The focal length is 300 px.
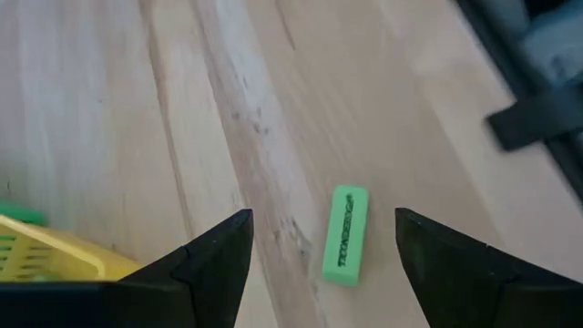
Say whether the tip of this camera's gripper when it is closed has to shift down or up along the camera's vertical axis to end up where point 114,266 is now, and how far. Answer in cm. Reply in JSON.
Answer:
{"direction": "down", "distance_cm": 4.5}

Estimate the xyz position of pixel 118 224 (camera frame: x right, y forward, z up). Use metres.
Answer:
(-0.141, 0.235, -0.046)

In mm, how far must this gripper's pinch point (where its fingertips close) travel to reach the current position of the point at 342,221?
85

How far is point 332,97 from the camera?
22.3 centimetres

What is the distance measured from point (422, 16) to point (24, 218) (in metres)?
0.360

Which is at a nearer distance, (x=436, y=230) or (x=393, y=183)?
(x=436, y=230)

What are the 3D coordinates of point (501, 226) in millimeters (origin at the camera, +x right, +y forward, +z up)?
(127, 179, -36)

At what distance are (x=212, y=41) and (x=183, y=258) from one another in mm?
237

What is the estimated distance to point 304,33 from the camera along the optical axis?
24.1 cm

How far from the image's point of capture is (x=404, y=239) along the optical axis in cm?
9.6

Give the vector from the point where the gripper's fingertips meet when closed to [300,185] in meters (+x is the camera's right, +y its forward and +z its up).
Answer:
(-0.006, 0.102, 0.006)

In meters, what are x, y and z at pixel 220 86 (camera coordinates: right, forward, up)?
(-0.061, 0.247, 0.068)

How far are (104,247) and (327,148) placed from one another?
0.633ft

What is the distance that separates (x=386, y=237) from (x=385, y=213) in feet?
0.050

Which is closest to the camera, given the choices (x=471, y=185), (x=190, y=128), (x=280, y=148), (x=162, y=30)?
(x=471, y=185)

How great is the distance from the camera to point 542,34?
201mm

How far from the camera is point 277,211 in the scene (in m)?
0.211

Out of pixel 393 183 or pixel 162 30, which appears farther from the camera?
pixel 162 30

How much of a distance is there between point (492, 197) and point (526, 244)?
32 millimetres

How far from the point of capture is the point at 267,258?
20.4cm

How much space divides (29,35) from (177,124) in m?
0.223

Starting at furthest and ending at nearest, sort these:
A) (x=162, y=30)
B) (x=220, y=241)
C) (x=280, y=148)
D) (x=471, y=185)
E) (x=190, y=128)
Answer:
(x=162, y=30) > (x=190, y=128) > (x=280, y=148) > (x=471, y=185) > (x=220, y=241)

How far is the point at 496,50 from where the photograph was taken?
0.205 m

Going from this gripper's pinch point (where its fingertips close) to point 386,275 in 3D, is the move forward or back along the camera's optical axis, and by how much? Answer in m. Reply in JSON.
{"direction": "forward", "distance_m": 0.076}

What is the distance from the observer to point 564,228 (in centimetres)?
17.2

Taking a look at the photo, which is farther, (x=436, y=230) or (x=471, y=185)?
(x=471, y=185)

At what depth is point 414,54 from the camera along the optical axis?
0.218 m
